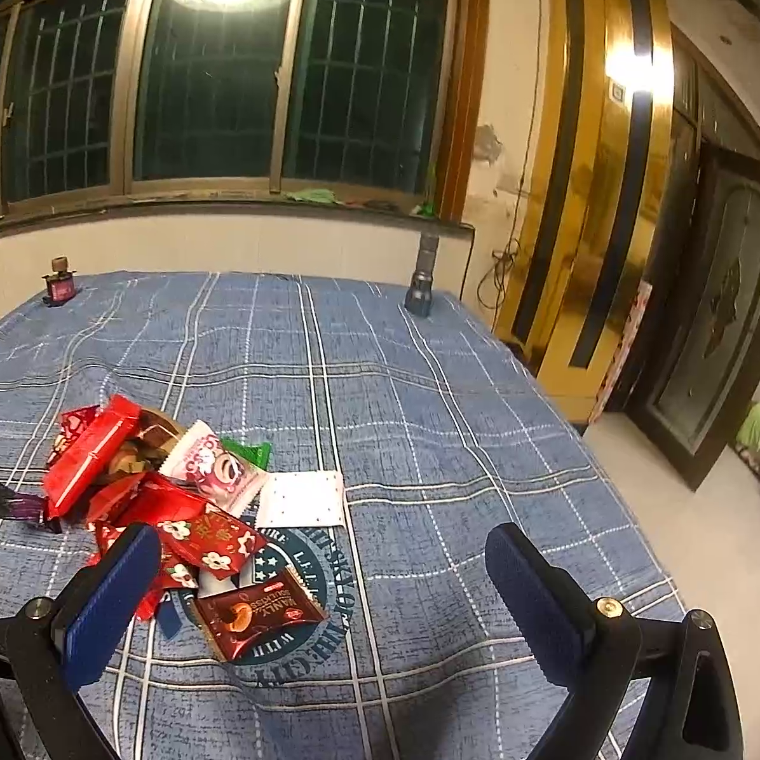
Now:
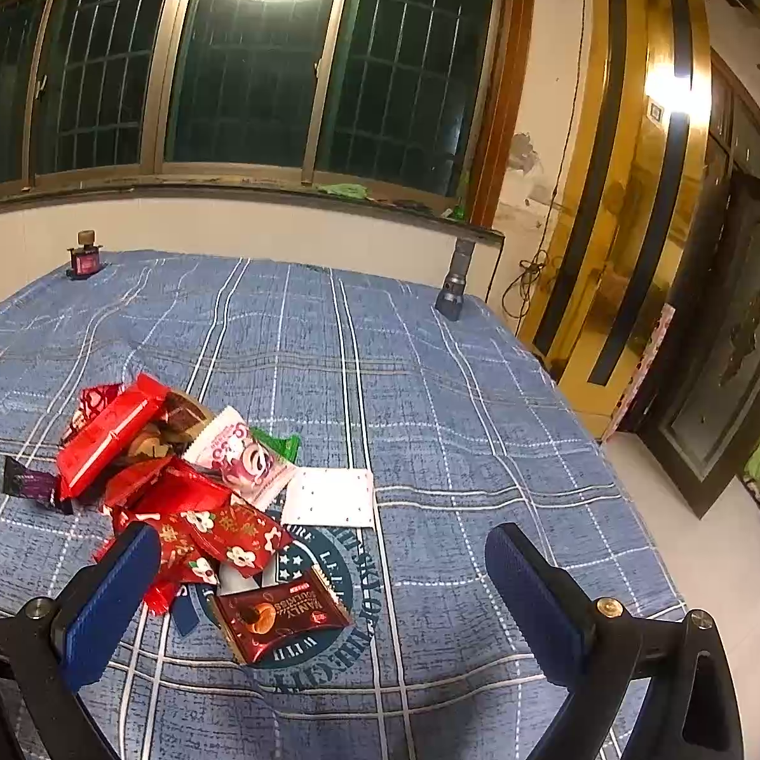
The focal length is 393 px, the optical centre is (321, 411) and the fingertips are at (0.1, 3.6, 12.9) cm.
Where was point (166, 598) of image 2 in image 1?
[151, 605]
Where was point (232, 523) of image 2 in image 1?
[207, 530]
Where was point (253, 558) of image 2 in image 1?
[228, 561]
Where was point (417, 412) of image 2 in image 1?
[384, 411]
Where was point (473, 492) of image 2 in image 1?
[444, 484]
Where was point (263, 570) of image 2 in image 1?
[239, 572]
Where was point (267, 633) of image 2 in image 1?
[244, 630]
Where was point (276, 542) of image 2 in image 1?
[250, 546]
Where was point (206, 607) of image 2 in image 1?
[187, 610]
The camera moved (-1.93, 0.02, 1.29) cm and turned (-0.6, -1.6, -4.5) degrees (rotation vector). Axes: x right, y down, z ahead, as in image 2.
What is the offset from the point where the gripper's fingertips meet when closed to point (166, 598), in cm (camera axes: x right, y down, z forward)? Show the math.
In image 1: (151, 605)
Lens distortion: too large to triangulate
Estimated depth ≈ 20.1 cm
Right of the camera ≈ -9.2 cm
Down from the camera ≈ 11.1 cm
Offset = (right, down, depth) − fingertips = (-9.2, 11.1, 20.1) − (0.1, 3.6, 12.9) = (-9.3, 7.5, 7.2) cm
Between the fingers? no
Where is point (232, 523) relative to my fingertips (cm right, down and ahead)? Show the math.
In image 1: (207, 530)
Lens distortion: too large to triangulate
Estimated depth ≈ 23.8 cm
Right of the camera ≈ -5.6 cm
Down from the camera ≈ 7.1 cm
Offset = (right, down, depth) − fingertips = (-5.6, 7.1, 23.8) − (0.1, 3.6, 12.9) = (-5.7, 3.5, 10.9) cm
Between the fingers? no
